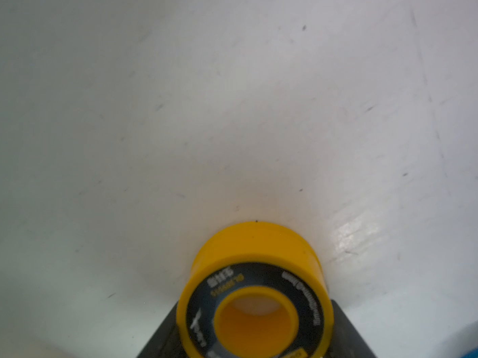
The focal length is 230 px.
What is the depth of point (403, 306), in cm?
9.3
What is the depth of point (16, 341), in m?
0.11
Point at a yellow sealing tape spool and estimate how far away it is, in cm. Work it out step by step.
Position in the image: (226, 323)
Opposite edges: (178, 324), (326, 287)
Size in the image = sqrt((326 - 178)^2 + (324 - 287)^2) = 153 px
Real size: about 5.1 cm
Depth = focal length * real size / size in the image = 230 * 5.1 / 153 = 7.7 cm
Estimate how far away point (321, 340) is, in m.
0.08
